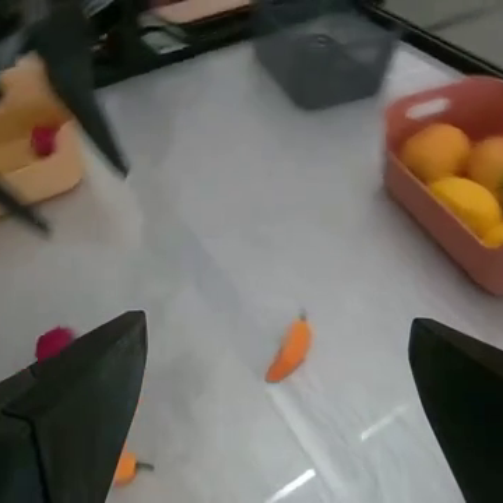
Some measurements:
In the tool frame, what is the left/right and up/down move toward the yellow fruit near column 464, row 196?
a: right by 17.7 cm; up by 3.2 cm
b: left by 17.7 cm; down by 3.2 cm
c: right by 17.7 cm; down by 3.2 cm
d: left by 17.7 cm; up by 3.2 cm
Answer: c
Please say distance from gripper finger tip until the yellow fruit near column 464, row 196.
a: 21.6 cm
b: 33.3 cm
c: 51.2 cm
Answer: b
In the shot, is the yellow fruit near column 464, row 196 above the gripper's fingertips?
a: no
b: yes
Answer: b
